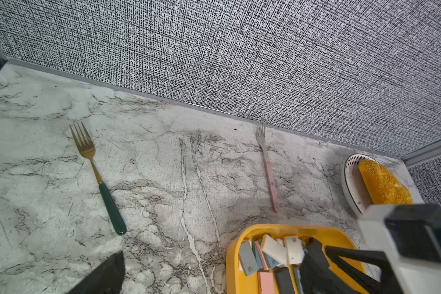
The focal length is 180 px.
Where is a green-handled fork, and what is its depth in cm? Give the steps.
Pixel: (100, 179)
Endpoints: (75, 122), (123, 234)
Apparent size = sqrt((123 - 75)**2 + (234 - 122)**2) = 122 px
Physical size ~ 20.2 cm
Depth = focal length * physical size / apparent size = 180 * 20.2 / 122 = 29.8 cm
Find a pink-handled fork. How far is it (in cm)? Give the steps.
Pixel: (268, 174)
Endpoints: (259, 121), (274, 211)
Apparent size = sqrt((274 - 259)**2 + (211 - 121)**2) = 91 px
Physical size ~ 21.0 cm
Depth = focal length * physical size / apparent size = 180 * 21.0 / 91 = 41.5 cm
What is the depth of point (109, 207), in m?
0.273
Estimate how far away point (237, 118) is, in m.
0.448
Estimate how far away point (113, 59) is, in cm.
36.0
